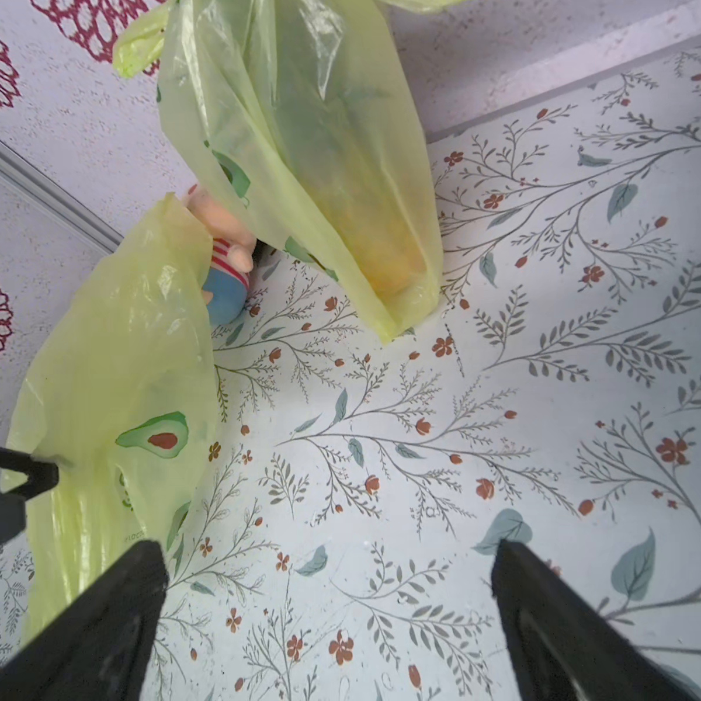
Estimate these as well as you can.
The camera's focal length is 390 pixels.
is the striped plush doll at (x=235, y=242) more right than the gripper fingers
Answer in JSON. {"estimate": false}
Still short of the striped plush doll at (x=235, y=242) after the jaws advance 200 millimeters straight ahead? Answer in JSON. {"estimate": true}
